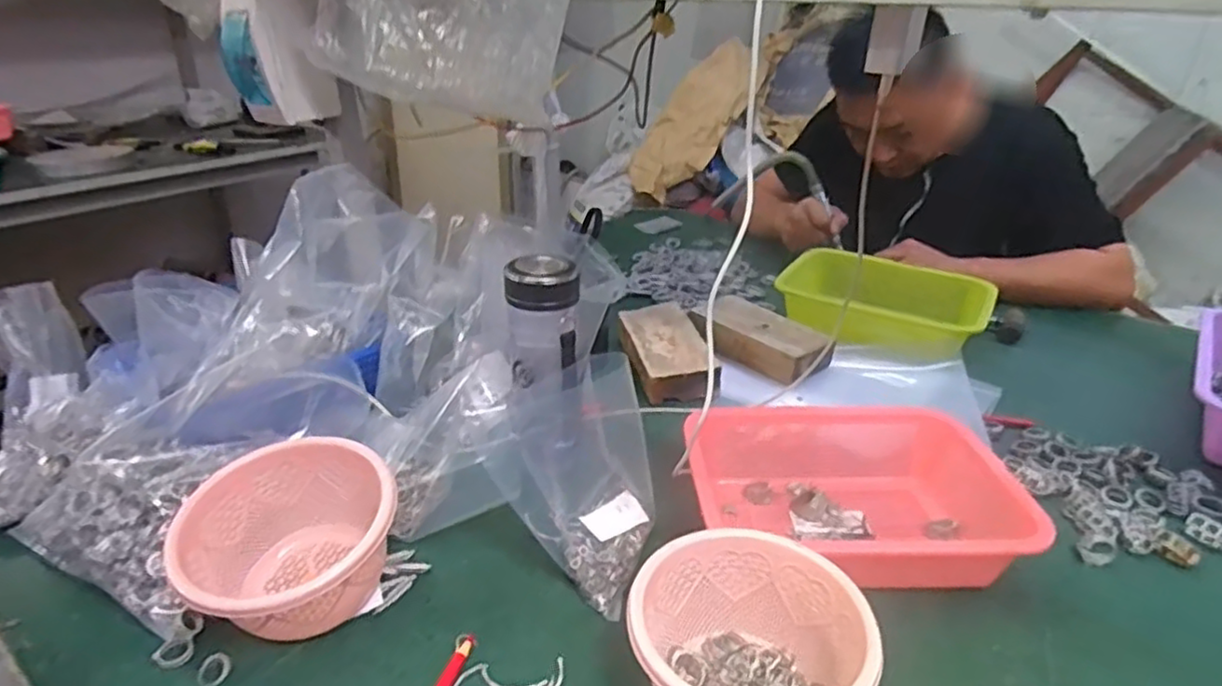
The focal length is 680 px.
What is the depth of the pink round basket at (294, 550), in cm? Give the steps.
Opposite edges: (164, 540), (387, 540)
Real size ≈ 16.6 cm
Size in pixels = 387 − 164 = 223 px
Distance = focal length × real size / size in pixels = 680 × 16.6 / 223 = 50.6 cm
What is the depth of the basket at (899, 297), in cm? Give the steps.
Opposite edges: (774, 283), (987, 325)
Real size ≈ 30.2 cm
Size in pixels = √((987 − 774)² + (325 − 283)²) = 217 px
Distance = focal length × real size / size in pixels = 680 × 30.2 / 217 = 94.6 cm
